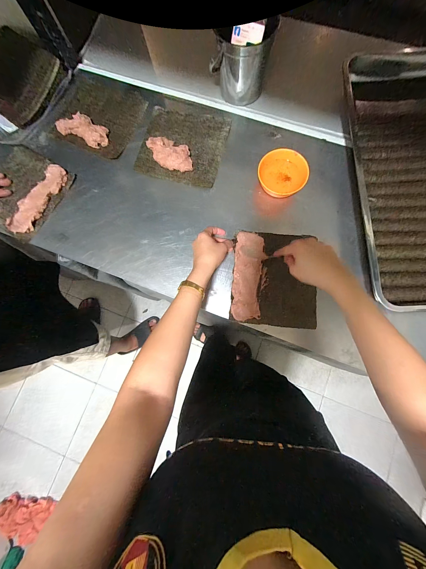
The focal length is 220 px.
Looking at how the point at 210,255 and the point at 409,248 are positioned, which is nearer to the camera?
the point at 210,255

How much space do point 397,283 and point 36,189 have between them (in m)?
0.820

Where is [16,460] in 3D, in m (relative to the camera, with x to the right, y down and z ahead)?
(-1.174, 1.054, 1.314)

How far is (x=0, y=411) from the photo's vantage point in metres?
1.235

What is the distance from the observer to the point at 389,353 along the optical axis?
0.918 ft

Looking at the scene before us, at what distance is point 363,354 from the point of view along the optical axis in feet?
1.014

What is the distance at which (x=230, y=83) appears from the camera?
52.5cm

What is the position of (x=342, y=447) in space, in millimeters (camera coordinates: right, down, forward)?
(599, 753, 1013)

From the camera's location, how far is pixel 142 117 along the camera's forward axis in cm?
55.8

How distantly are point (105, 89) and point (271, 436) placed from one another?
923mm

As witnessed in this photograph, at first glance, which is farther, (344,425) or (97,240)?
(344,425)

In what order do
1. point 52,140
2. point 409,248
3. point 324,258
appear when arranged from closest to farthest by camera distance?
1. point 324,258
2. point 409,248
3. point 52,140

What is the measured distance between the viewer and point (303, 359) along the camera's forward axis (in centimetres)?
122.8

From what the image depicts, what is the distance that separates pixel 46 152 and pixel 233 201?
487mm

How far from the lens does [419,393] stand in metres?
0.256

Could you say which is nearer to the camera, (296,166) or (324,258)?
(324,258)

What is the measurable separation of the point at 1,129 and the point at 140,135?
35.0 cm

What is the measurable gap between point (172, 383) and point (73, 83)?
78.2cm

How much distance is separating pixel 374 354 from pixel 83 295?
140.3cm

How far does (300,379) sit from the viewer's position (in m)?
1.213

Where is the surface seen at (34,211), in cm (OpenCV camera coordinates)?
(-41.7, -17.1, 51.2)

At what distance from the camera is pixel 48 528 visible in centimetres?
16.2

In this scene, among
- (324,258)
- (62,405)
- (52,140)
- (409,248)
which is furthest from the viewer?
(62,405)
